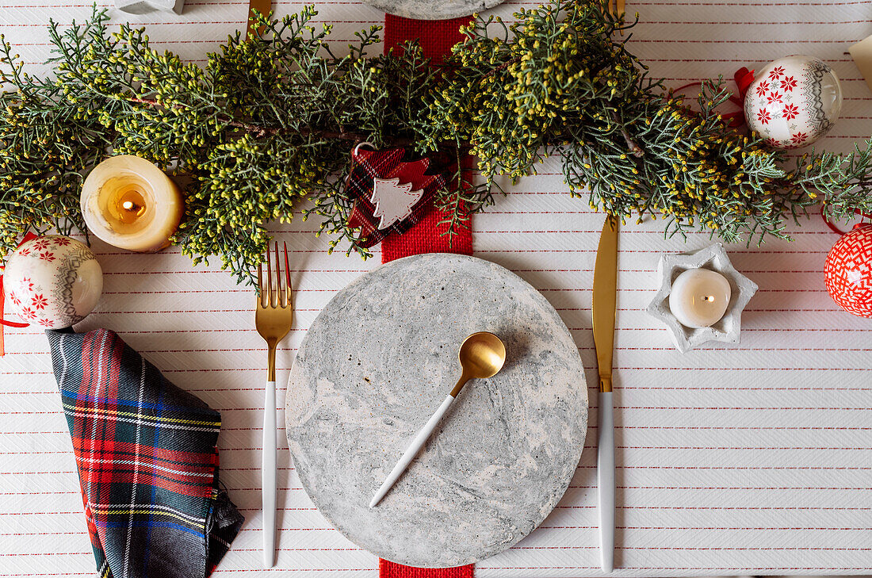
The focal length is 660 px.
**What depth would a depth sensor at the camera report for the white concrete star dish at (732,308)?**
43.4 centimetres

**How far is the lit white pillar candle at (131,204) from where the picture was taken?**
41.6 centimetres

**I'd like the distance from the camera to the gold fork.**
45.2 centimetres

